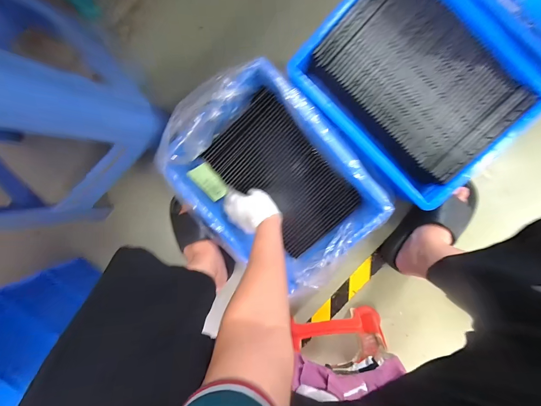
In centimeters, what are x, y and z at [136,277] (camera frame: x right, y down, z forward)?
(-19.4, 10.7, 35.7)

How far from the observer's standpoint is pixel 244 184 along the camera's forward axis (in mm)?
603

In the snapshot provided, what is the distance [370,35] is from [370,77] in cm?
7.7

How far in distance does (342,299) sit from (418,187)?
335mm

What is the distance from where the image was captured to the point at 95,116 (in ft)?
1.449

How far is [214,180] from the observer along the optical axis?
593mm

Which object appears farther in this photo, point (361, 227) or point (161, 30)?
point (161, 30)

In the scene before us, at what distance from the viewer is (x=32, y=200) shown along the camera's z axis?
52.6cm

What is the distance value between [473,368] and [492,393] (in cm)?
2.7

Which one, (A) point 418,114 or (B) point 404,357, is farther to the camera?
(B) point 404,357

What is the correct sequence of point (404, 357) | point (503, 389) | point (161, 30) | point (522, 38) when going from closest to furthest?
point (503, 389)
point (522, 38)
point (161, 30)
point (404, 357)

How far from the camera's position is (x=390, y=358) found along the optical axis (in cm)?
46.6

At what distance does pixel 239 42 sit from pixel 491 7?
0.533 meters

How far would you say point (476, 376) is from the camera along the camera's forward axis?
0.971 feet

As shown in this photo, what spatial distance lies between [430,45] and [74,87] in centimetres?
64.4

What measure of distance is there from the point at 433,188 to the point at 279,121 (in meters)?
0.362

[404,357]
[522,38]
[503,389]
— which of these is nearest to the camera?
[503,389]

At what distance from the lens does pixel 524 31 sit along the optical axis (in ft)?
1.470

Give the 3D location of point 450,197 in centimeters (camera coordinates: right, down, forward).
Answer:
(37.6, -1.2, 51.4)

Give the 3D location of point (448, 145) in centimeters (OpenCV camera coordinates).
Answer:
(35.4, -11.5, 49.2)

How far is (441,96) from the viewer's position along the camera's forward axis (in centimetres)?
47.5

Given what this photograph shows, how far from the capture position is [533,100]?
0.470 meters

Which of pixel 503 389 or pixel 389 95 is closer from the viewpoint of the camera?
pixel 503 389
